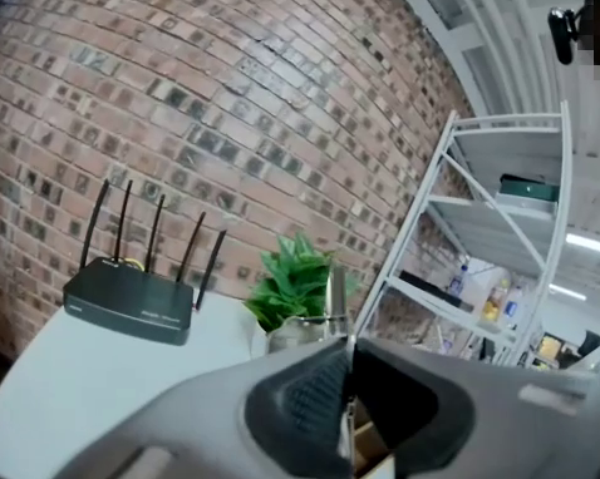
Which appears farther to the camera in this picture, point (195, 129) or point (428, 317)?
point (428, 317)

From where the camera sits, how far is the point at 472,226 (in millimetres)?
683

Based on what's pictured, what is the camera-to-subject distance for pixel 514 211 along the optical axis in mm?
380

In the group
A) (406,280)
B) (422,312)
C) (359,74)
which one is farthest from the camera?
(422,312)

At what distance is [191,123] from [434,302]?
913 millimetres

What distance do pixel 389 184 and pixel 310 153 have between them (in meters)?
0.359

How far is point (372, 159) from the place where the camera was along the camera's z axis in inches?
25.21

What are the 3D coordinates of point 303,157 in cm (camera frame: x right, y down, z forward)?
(0.4, -25.1, 55.8)

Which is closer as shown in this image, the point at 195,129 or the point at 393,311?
the point at 195,129

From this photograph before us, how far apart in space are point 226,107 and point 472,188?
4.716ft

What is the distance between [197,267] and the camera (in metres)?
0.526

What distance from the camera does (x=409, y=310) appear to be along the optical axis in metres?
0.970

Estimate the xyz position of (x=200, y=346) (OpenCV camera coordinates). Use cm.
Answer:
(-20.3, 20.4, 33.3)

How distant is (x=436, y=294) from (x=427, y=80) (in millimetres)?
1009

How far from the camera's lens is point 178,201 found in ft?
1.546

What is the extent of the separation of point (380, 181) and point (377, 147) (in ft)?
0.433

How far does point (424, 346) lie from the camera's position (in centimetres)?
113.8

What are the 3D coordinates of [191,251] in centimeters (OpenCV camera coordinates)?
(-30.3, 3.1, 51.1)

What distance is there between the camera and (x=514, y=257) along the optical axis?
0.635 m

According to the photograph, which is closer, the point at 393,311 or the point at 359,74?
the point at 359,74

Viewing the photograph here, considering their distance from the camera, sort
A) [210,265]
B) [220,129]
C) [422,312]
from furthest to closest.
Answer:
[422,312] > [220,129] > [210,265]

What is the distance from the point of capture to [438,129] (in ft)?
2.379

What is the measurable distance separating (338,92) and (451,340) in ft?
5.051
